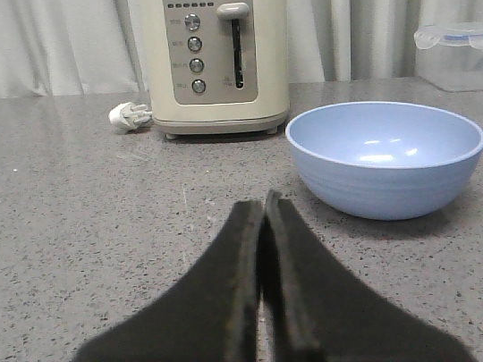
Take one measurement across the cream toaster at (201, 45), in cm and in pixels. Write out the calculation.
True size ≈ 14.1 cm
Endpoints: (144, 48), (286, 43)
Size in the image = √((286 - 144)² + (48 - 43)²) = 142 px
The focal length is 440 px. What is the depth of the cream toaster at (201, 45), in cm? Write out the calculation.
Depth = focal length · true size / size in the image = 440 · 14.1 / 142 = 43.7 cm
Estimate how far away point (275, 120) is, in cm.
45.6
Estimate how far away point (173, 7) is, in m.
0.41
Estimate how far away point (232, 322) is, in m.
0.07
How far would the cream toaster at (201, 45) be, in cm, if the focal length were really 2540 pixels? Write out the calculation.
Depth = focal length · true size / size in the image = 2540 · 14.1 / 142 = 252.2 cm
